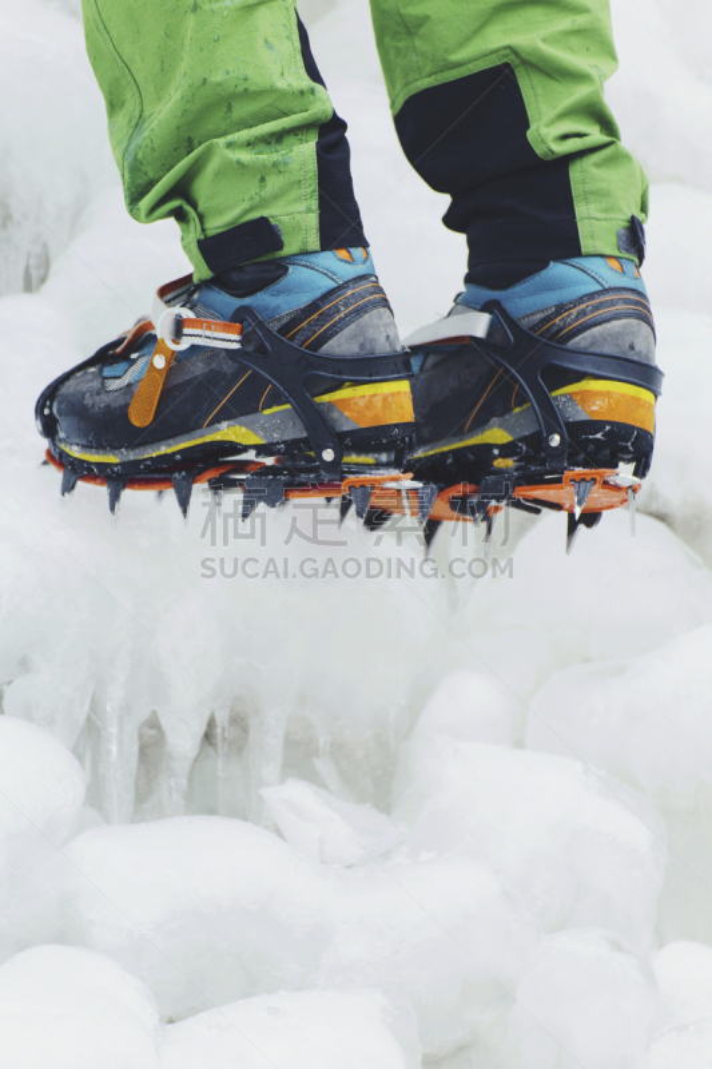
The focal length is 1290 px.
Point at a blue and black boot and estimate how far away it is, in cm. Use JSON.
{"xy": [241, 378], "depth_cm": 98.3}
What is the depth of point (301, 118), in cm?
92.8
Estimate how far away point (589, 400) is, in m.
1.024
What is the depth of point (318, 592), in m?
1.277
